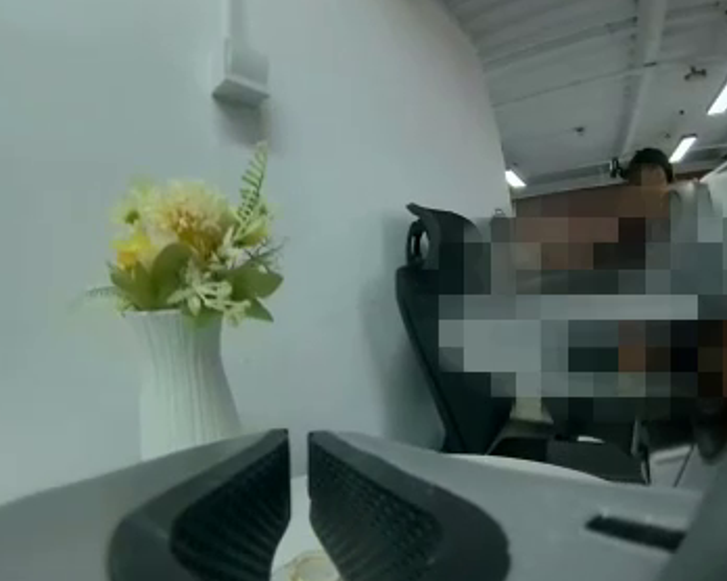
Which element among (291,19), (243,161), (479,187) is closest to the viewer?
(243,161)

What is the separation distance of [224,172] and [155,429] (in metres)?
0.383

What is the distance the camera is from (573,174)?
4661mm

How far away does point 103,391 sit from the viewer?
0.278 m

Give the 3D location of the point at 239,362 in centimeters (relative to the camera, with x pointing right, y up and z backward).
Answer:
(-18.0, -10.8, -43.2)

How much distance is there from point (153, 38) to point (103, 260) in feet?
1.136

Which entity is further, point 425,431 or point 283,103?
point 425,431

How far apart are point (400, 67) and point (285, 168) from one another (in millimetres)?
708

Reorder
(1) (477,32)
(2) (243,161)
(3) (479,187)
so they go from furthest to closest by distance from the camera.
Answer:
(1) (477,32), (3) (479,187), (2) (243,161)

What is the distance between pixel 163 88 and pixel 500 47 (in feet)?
8.633

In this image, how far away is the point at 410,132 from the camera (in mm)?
920

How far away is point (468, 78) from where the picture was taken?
63.31 inches

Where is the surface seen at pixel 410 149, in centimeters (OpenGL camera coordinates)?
(15.0, 42.0, -90.6)

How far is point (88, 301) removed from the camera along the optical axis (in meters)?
0.274

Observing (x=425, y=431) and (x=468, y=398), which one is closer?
(x=468, y=398)

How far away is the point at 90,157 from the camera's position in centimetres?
27.2

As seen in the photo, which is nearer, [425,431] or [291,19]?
[291,19]

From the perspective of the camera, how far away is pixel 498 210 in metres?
1.618

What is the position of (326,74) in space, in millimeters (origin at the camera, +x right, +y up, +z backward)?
(-67, 496, -631)

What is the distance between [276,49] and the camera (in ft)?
1.683

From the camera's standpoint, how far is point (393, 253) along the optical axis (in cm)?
78.5

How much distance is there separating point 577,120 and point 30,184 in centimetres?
443.3

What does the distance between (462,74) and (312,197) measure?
1.520 metres
